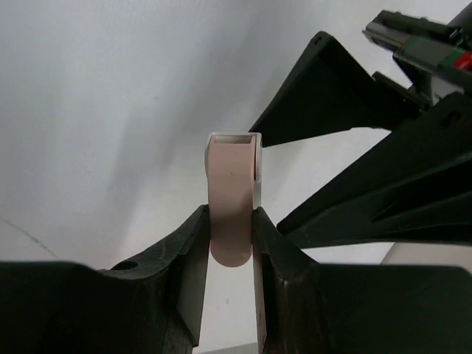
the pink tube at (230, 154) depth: 13.0 centimeters
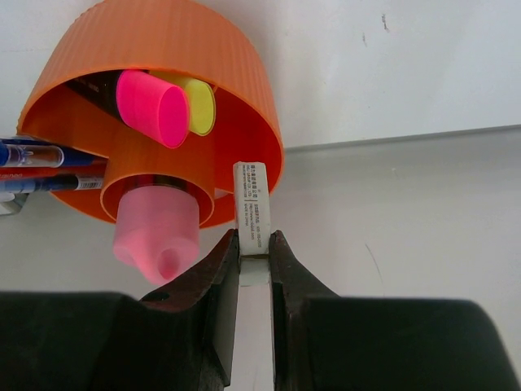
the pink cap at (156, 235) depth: 14.8 centimeters
